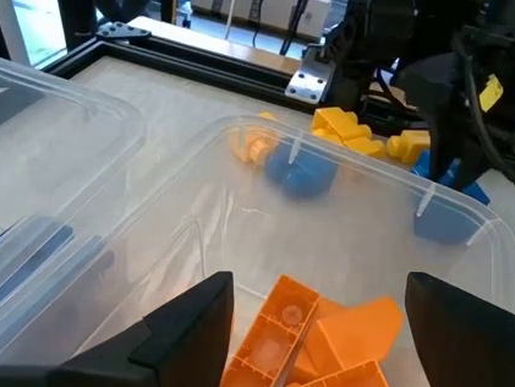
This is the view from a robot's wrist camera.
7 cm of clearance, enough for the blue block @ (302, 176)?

Yes

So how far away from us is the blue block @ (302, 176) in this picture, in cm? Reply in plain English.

The distance between the lens and the blue block @ (302, 176) is 26.8 cm.

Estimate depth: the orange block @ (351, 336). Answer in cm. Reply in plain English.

The distance between the lens and the orange block @ (351, 336) is 24.1 cm.

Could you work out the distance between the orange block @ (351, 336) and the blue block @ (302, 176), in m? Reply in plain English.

The real-world distance between the orange block @ (351, 336) and the blue block @ (302, 176) is approximately 0.107 m.

